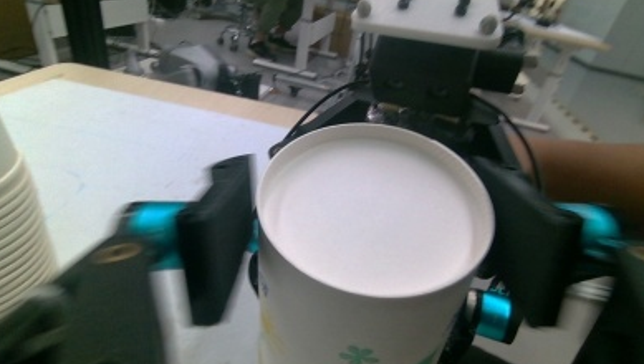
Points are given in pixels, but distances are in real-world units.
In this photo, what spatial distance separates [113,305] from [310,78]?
105.44 inches

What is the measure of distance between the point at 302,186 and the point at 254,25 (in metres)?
3.308

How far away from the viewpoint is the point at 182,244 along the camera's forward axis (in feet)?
0.253

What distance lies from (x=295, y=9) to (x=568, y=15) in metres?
3.324

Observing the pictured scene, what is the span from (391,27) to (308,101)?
7.118 feet

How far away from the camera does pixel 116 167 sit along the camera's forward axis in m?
0.364

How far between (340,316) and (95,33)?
4.683 ft

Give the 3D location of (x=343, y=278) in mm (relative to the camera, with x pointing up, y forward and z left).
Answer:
(-21, 79, -5)

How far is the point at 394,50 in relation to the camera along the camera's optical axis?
5.51 inches

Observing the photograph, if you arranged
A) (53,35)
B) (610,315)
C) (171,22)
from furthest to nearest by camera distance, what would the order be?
1. (171,22)
2. (53,35)
3. (610,315)

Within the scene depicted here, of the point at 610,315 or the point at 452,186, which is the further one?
the point at 452,186

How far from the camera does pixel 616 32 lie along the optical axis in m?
3.914

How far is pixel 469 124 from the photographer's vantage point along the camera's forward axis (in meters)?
0.164

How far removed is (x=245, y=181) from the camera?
93 mm

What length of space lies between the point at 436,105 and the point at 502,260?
8.6cm

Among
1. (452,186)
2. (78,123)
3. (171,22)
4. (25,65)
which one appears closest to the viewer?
(452,186)

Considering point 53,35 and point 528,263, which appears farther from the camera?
point 53,35

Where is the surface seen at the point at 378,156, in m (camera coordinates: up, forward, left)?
(0.008, 0.106, -0.017)

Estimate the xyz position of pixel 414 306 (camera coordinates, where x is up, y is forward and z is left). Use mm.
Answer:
(-26, 75, -19)

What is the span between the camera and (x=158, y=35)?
2926 millimetres

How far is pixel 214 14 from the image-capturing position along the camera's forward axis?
386.6 cm

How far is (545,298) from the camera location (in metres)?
0.075

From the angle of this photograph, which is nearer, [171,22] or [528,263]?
[528,263]
